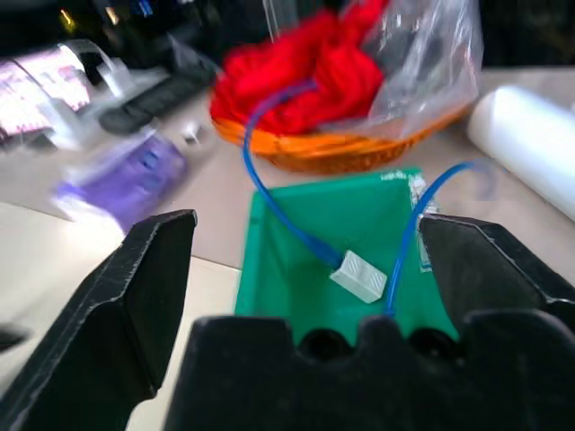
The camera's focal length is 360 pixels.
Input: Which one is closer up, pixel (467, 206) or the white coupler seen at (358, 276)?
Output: The white coupler seen at (358, 276)
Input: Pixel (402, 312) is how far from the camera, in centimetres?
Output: 21.9 centimetres
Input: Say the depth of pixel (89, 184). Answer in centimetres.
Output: 35.9 centimetres
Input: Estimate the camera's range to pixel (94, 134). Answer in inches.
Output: 23.7 inches
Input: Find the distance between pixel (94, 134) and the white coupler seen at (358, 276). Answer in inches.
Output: 21.8 inches
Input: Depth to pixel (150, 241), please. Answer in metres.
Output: 0.070 metres
